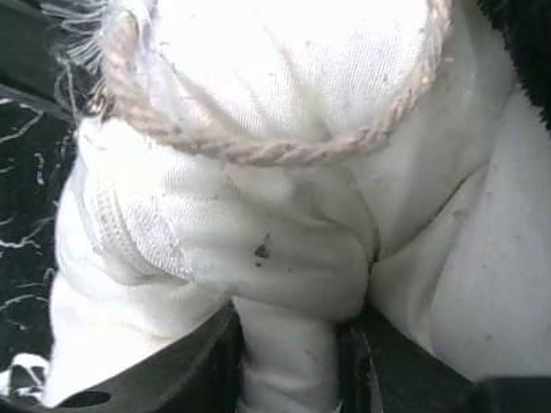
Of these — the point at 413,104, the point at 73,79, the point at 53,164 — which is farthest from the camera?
the point at 53,164

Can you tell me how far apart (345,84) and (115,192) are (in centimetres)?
4.9

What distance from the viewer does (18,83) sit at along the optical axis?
0.143 meters

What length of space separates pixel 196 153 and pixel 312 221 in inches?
0.96

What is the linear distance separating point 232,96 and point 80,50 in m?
0.060

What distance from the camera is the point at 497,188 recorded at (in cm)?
9.1

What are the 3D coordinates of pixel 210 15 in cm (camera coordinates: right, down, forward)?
(-1.1, -3.4, 9.9)

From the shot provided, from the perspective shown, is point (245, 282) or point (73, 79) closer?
point (245, 282)

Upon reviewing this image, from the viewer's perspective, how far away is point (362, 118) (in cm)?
9.3

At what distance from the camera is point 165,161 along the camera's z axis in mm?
102

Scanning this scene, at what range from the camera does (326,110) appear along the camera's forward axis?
9.4cm

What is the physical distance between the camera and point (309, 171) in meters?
0.096

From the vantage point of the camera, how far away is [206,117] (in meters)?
0.097

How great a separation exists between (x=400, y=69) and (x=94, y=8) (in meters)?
0.075

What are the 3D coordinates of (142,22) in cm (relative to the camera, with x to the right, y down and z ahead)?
(-2.4, -3.4, 10.3)

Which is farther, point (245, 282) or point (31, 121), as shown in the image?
point (31, 121)

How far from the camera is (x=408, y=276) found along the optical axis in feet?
0.338

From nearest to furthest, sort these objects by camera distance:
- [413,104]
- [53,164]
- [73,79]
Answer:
[413,104] < [73,79] < [53,164]

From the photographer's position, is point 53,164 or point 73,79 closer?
point 73,79

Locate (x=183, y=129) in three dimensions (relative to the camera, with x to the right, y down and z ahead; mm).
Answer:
(-16, -14, 98)

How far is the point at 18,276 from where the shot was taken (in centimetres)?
23.7
